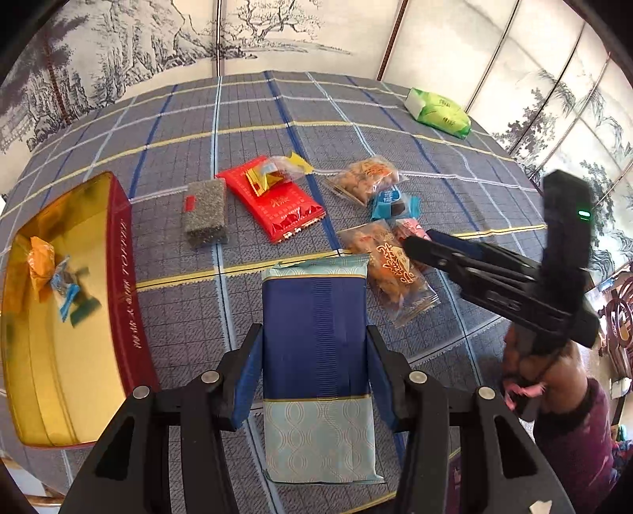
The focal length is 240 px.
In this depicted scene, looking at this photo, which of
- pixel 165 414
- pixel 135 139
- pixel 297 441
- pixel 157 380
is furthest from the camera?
pixel 135 139

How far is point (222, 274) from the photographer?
0.626 feet

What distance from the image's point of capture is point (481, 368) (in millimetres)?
185

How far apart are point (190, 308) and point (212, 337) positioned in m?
0.029

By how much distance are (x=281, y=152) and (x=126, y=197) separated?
0.191 metres

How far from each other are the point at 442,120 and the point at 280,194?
0.408m

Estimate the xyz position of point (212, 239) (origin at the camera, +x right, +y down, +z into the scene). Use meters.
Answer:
(-0.087, -0.025, 0.194)

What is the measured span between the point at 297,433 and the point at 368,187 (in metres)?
0.229

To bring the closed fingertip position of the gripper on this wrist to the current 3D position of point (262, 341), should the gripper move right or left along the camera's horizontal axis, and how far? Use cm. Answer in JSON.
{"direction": "left", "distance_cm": 2.3}

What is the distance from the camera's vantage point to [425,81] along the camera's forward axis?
0.606 m

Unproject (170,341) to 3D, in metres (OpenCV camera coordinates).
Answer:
(-0.111, 0.055, 0.158)

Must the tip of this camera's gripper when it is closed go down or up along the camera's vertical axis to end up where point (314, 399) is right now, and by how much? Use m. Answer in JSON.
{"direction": "down", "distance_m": 0.021}

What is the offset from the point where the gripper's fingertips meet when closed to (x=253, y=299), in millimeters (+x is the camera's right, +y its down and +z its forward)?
(-48, -11, 56)

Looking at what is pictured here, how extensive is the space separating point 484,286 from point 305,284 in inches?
4.13

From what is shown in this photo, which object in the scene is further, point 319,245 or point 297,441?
point 319,245

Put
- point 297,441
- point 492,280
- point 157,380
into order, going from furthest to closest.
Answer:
point 157,380 > point 492,280 > point 297,441

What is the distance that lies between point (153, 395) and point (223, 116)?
377 mm

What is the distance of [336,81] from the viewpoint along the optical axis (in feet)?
1.457

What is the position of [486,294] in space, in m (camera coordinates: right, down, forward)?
(0.102, 0.015, 0.118)

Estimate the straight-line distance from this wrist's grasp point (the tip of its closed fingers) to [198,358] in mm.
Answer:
95

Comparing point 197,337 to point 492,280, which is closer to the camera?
point 492,280

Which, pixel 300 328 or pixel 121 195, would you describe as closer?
pixel 300 328

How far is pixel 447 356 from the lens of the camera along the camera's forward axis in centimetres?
18.7

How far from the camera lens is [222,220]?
185mm

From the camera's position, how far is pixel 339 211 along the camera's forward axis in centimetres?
24.2

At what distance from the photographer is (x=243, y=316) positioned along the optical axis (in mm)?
178

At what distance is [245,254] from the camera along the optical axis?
0.203 meters
